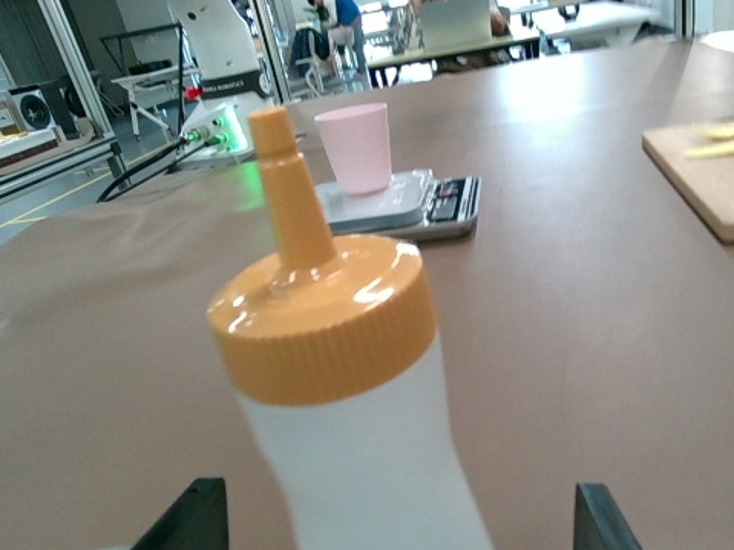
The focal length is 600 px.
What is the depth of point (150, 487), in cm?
32.2
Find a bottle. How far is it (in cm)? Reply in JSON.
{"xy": [324, 330], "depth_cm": 11.9}
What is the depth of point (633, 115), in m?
0.912
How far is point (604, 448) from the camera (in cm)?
29.3
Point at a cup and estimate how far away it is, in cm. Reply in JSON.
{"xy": [354, 134], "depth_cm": 59.1}
